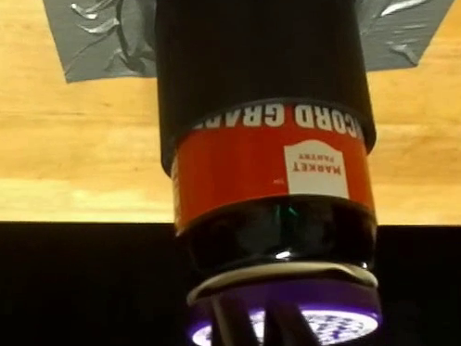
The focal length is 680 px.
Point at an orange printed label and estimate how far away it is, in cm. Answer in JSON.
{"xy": [268, 148], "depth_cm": 21.7}
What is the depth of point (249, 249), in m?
0.213
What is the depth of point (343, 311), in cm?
21.0
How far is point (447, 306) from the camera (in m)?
0.793
